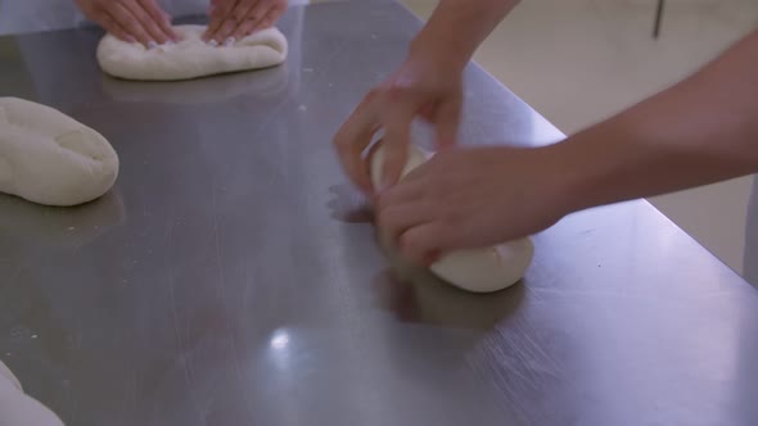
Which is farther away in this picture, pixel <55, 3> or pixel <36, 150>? Pixel <55, 3>.
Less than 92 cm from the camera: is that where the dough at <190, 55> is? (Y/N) N.
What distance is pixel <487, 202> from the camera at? 94 cm.
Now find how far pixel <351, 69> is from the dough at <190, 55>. 22 cm.
